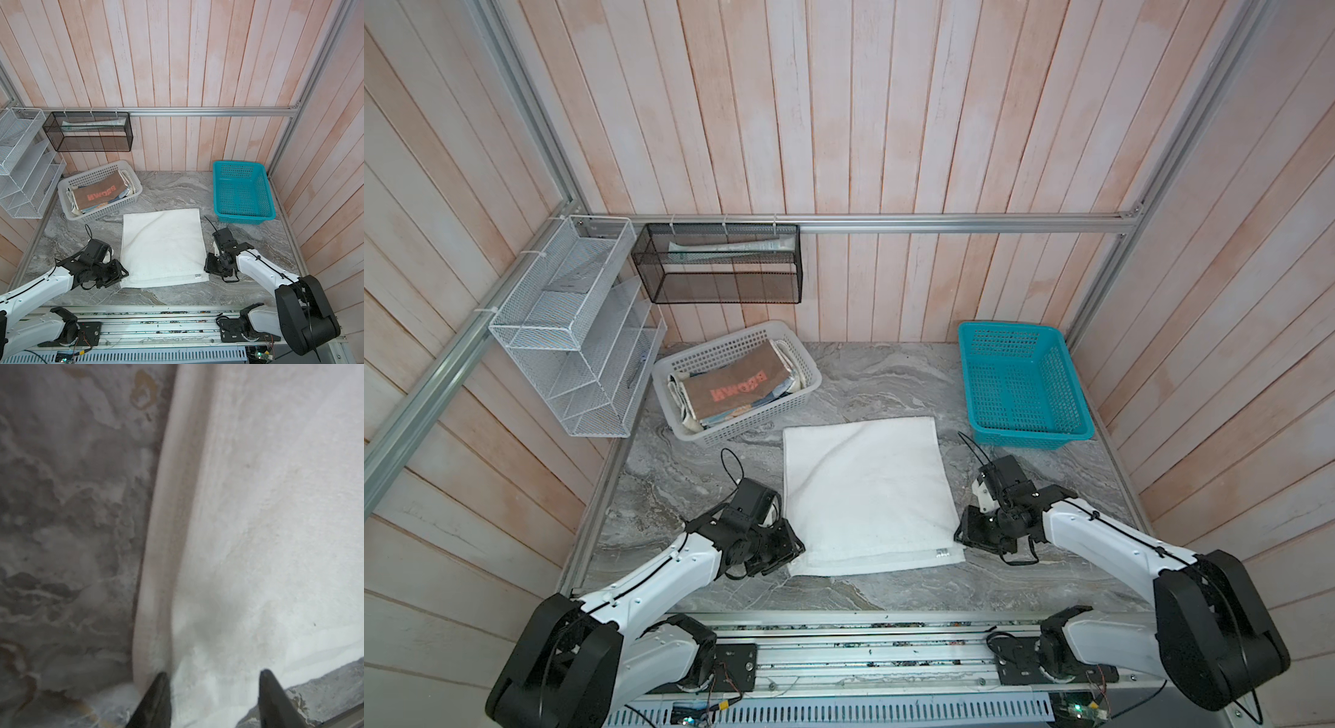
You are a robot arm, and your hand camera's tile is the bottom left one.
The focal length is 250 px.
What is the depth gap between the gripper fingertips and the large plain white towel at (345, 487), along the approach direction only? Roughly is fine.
4 centimeters
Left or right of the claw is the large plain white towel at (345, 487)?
right
